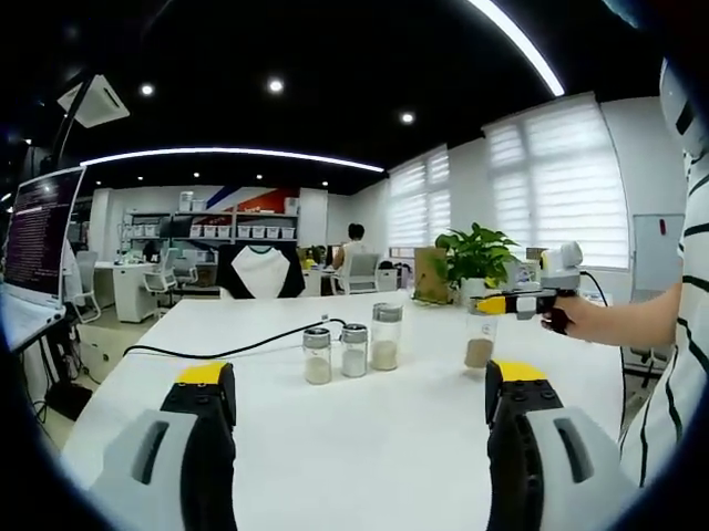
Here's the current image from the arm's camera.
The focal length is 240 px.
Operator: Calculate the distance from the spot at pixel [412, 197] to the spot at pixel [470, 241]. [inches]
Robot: 122.9
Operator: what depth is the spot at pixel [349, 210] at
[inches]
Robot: 231.0
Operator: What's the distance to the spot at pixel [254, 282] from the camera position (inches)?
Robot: 41.0
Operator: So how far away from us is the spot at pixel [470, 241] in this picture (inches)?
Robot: 36.8
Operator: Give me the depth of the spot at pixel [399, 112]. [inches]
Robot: 105.7
